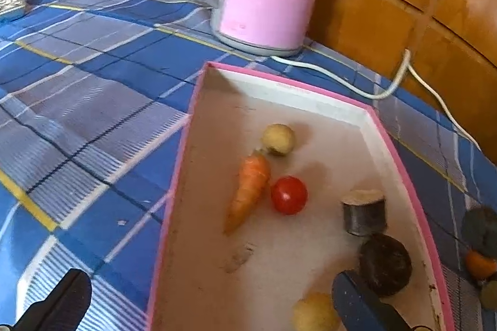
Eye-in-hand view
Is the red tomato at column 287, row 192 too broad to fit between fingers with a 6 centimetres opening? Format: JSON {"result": false}
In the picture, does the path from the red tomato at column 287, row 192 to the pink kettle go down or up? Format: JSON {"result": "up"}
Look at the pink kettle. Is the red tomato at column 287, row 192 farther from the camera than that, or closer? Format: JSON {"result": "closer"}
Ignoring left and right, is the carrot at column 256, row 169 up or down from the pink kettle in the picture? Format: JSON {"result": "down"}
